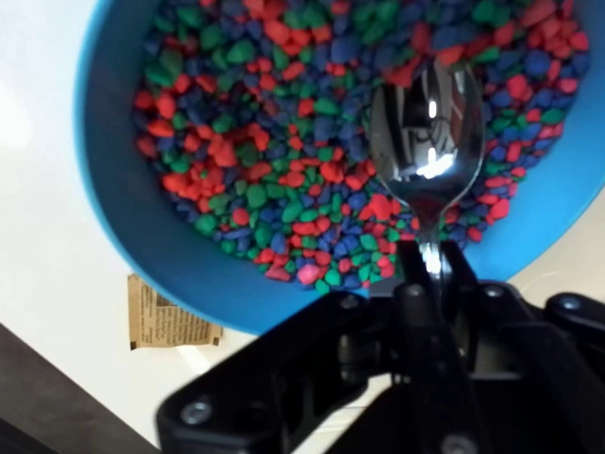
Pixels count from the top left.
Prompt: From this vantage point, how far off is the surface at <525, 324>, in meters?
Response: 0.100 m

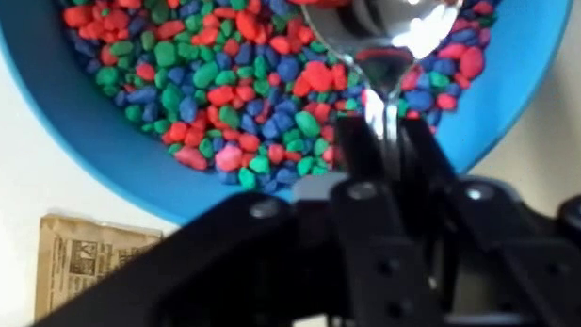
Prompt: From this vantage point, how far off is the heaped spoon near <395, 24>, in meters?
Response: 0.167 m

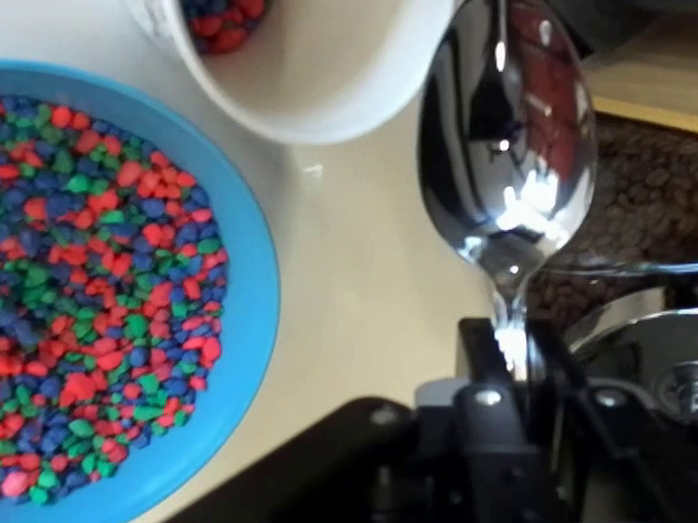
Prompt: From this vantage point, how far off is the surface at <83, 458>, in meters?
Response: 0.282 m

